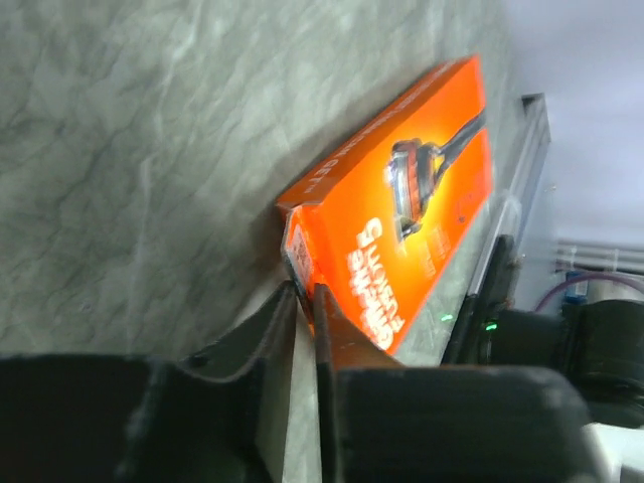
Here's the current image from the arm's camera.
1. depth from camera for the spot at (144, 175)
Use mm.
approximately 121 mm
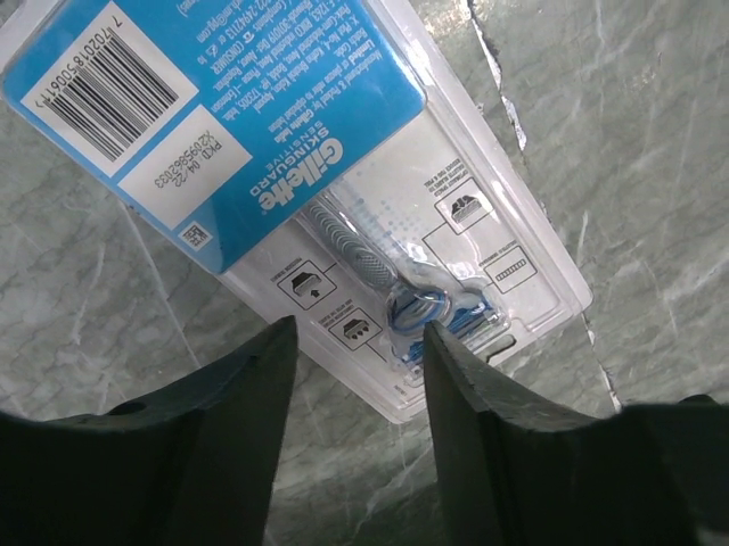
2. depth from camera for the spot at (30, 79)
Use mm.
approximately 104 mm
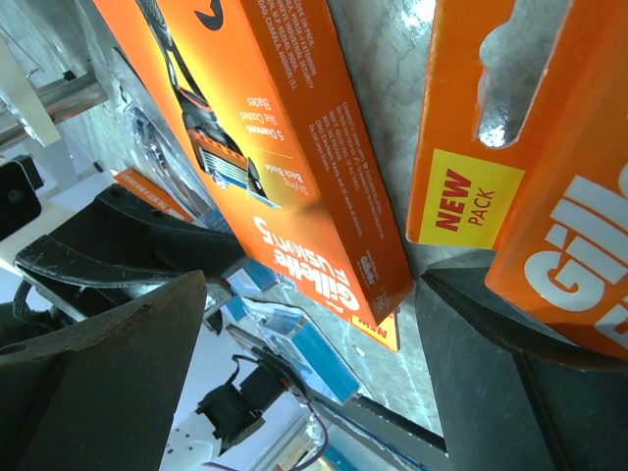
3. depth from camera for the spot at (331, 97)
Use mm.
approximately 106 mm
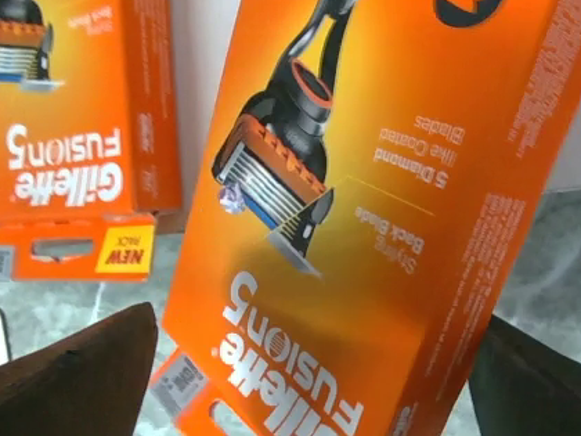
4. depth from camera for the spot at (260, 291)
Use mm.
approximately 148 mm
